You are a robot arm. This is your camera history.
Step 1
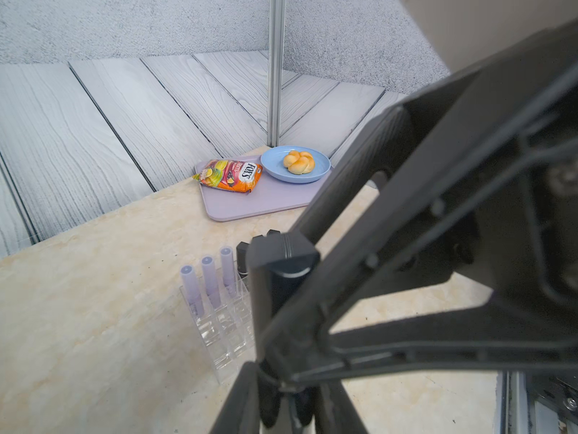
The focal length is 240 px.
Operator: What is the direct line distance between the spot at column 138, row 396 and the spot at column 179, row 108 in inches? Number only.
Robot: 22
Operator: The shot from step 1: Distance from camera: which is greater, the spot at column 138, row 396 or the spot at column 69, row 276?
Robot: spot at column 69, row 276
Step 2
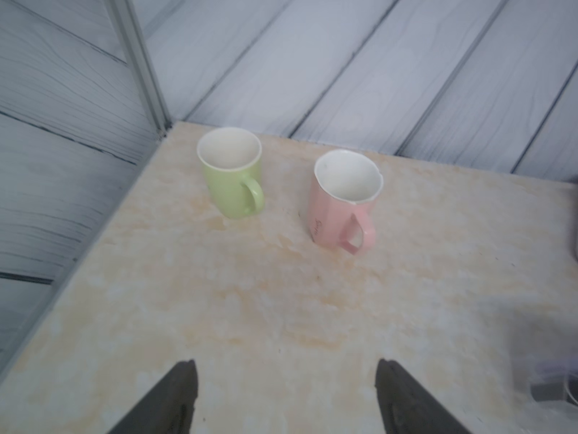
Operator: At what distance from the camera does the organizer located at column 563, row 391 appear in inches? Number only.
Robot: 9
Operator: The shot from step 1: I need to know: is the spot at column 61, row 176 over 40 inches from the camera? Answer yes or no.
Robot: No.
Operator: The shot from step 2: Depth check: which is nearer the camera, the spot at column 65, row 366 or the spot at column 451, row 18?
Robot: spot at column 65, row 366
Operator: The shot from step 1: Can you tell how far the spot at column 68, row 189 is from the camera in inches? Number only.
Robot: 17
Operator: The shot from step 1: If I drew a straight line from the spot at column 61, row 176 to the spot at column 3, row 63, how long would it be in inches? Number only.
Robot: 6
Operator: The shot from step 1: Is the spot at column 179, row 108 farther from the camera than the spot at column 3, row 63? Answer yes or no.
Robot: Yes.
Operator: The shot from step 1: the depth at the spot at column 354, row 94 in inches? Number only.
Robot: 27
